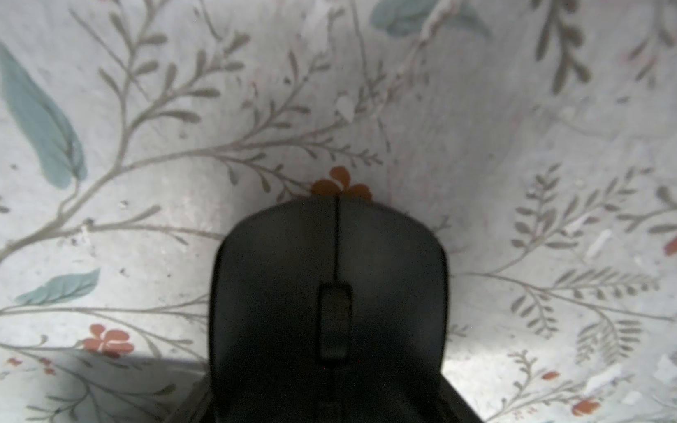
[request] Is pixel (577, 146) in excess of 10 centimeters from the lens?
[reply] No
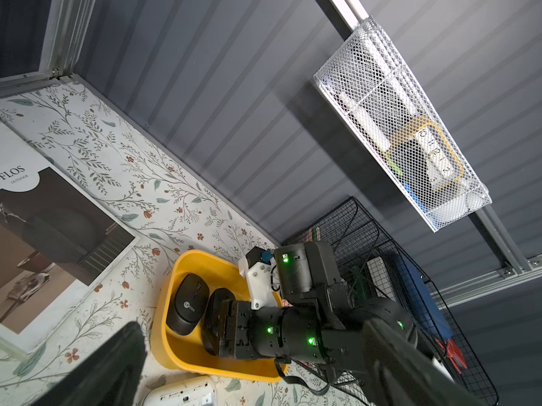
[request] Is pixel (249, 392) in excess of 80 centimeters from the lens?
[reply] No
